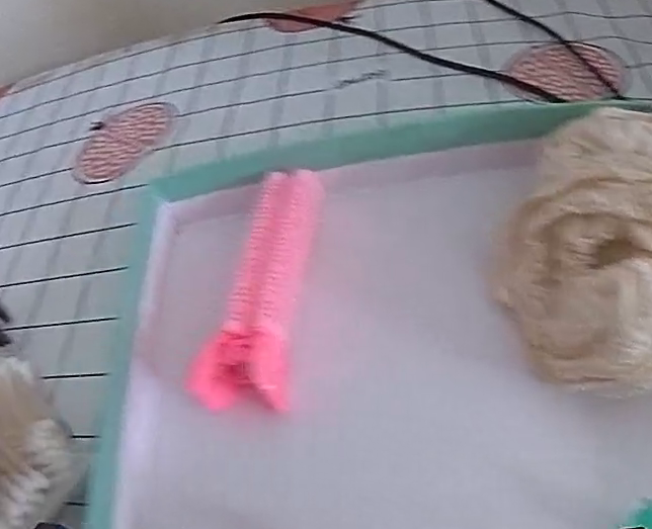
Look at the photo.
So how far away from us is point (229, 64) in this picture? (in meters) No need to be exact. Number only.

0.39

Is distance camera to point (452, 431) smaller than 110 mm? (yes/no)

no

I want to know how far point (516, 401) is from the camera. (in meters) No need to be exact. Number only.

0.20

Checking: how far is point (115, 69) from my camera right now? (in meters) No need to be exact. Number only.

0.43

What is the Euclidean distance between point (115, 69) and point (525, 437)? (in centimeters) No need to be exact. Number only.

38

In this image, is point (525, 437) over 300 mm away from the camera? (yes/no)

no

